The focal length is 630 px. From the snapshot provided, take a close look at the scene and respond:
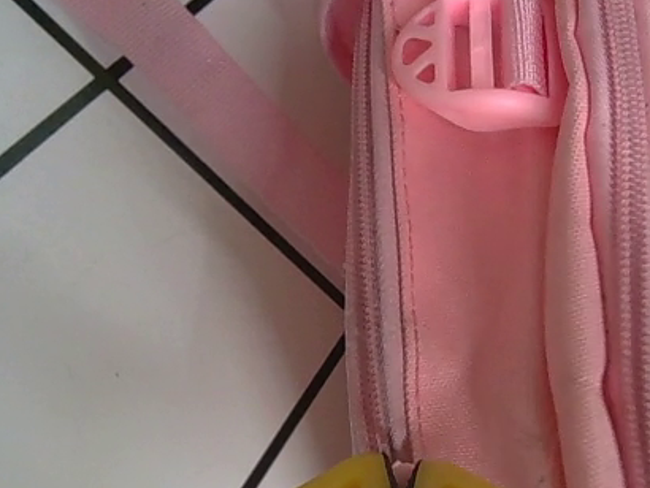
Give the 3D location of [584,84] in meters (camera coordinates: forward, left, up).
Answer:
(0.131, -0.056, 0.034)

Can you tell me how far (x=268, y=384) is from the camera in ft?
0.586

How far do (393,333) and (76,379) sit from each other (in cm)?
8.2

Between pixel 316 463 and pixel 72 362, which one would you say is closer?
pixel 72 362

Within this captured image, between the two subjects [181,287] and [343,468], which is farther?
[181,287]

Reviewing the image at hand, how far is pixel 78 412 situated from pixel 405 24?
0.120 meters

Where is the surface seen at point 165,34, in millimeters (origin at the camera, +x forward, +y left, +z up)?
(186, 45, 60)

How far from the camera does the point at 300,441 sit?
0.589 feet

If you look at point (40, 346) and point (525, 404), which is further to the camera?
point (40, 346)

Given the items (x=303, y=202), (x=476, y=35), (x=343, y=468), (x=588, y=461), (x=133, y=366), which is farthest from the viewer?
(x=303, y=202)

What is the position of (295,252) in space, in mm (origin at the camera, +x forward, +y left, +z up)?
(192, 8, -3)

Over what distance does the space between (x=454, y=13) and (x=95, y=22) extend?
0.319ft

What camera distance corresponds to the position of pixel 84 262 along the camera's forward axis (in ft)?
0.532

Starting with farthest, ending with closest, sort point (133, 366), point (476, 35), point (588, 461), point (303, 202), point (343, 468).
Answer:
point (303, 202)
point (133, 366)
point (476, 35)
point (588, 461)
point (343, 468)

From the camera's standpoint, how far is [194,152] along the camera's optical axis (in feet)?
0.599

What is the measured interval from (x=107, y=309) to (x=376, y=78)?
0.088 meters

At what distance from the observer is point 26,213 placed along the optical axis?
15.8cm

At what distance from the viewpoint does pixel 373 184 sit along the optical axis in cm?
13.6

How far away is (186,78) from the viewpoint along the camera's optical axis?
186 mm

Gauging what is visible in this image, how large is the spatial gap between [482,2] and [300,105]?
0.076m

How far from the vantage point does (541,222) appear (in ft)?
0.444

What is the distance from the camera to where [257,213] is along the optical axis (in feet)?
0.618

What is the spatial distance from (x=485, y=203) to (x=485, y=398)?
0.043m
